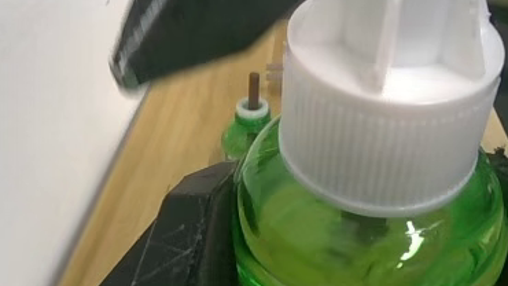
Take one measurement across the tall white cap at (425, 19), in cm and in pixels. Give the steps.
Real span: about 2.2 cm
Edge pixels: (303, 4), (492, 28)
Span in the image = sqrt((492 - 303)^2 + (28 - 4)^2) = 191 px
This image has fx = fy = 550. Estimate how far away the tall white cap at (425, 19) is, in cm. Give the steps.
Depth = focal length * real span / span in the image = 550 * 2.2 / 191 = 6.3 cm
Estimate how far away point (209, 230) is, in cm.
7.0
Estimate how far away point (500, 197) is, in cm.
7.8
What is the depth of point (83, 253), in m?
0.318
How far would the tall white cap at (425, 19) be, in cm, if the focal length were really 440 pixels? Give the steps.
Depth = focal length * real span / span in the image = 440 * 2.2 / 191 = 5.1 cm
